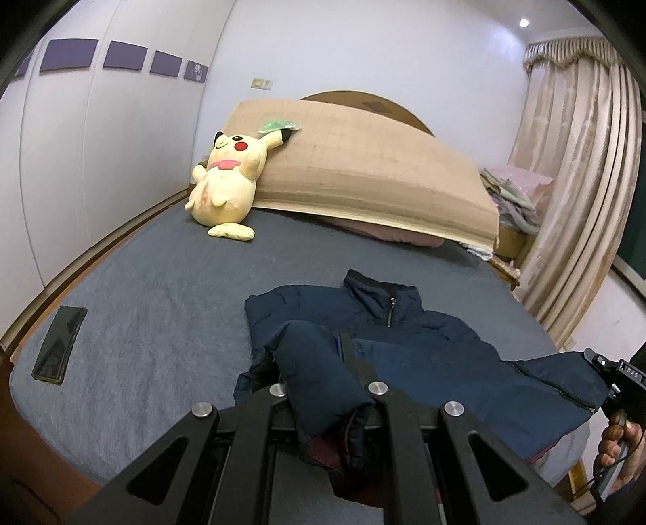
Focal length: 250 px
Question: Is the spot at pixel [195, 341] nearer the camera than the spot at pixel [521, 242], or is it the reverse?
Answer: The spot at pixel [195, 341]

Question: depth from camera for the spot at pixel [127, 205]
Answer: Approx. 1124 mm

Question: Let me know the depth of the spot at pixel [392, 304].
Answer: Approx. 464 mm

Question: Estimate how far the spot at pixel [195, 341] lies from the spot at pixel [392, 304] in the physical scene.
Answer: Approx. 357 mm

Question: Report the depth value at the spot at pixel [321, 287].
Answer: Approx. 494 mm

